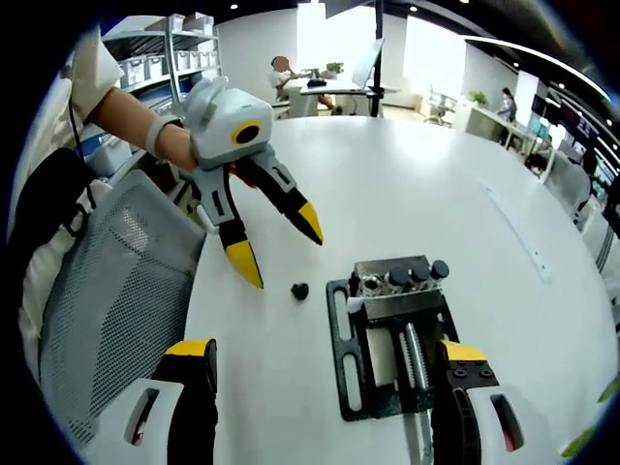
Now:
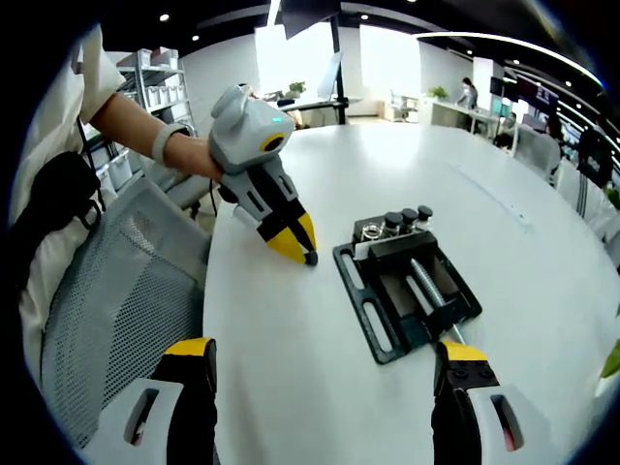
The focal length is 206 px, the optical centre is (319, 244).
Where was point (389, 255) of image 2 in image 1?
[384, 317]
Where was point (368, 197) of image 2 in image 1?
[384, 217]
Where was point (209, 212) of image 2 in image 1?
hidden
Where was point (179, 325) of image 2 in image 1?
[164, 328]
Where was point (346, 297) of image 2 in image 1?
[329, 342]
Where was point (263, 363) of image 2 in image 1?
[234, 390]
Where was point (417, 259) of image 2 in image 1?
[414, 323]
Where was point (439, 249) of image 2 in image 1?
[446, 303]
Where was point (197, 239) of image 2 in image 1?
[190, 236]
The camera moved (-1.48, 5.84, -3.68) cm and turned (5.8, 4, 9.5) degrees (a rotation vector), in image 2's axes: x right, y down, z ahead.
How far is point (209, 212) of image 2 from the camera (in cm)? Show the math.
Match in image 1: hidden, so can't triangulate
Depth by eye: about 157.9 cm
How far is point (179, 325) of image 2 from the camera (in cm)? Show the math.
Match in image 1: (164, 328)
Lens distortion: too large to triangulate
Depth by eye: about 20.8 cm
